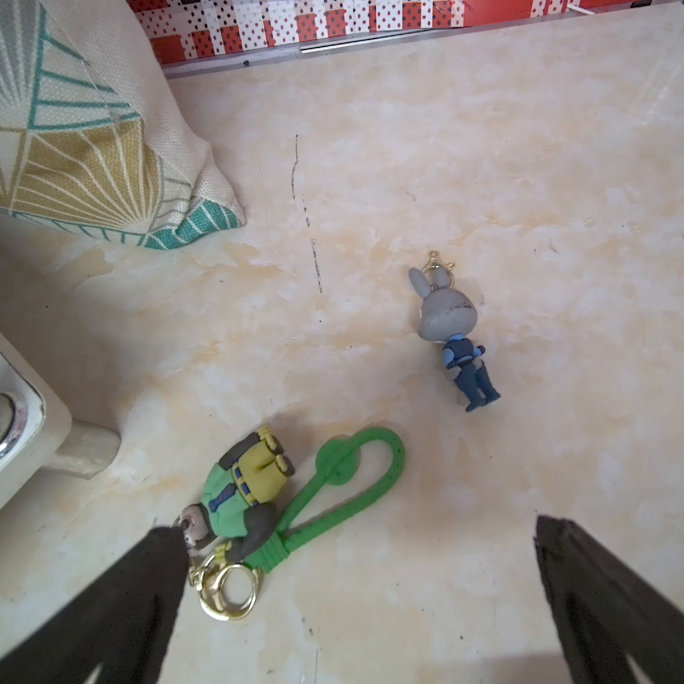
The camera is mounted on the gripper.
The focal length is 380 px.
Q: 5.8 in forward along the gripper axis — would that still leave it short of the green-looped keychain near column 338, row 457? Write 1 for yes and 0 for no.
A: 0
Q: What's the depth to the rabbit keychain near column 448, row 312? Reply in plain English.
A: Roughly 8.3 in.
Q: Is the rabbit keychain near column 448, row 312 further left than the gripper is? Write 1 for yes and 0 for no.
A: 0
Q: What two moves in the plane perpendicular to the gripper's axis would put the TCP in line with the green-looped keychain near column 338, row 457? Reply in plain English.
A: Shift 0.5 in left and 2.3 in down.
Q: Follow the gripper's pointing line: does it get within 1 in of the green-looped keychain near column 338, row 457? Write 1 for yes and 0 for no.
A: 0
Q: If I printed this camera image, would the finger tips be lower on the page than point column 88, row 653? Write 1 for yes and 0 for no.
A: 0.
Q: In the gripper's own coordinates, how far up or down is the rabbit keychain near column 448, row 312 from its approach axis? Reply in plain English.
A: 0.2 in up relative to the gripper axis.
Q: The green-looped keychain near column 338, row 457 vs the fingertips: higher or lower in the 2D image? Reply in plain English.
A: The green-looped keychain near column 338, row 457 is higher in the 2D image.
